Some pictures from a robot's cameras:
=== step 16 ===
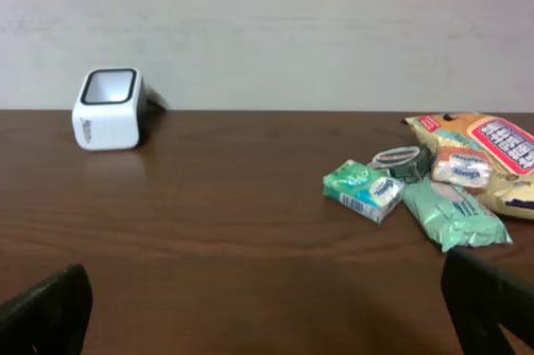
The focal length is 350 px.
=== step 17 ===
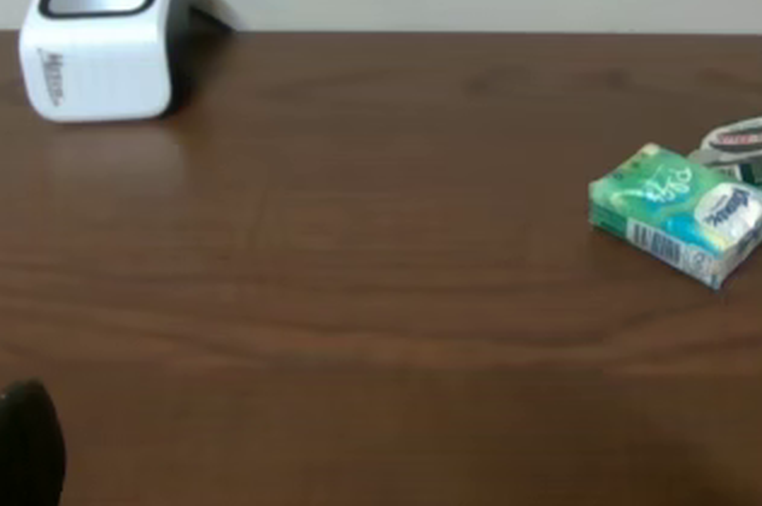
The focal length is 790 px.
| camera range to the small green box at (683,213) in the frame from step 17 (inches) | 14.5 |
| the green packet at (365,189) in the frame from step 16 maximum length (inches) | 2.9 |
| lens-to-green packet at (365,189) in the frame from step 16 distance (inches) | 14.5 |
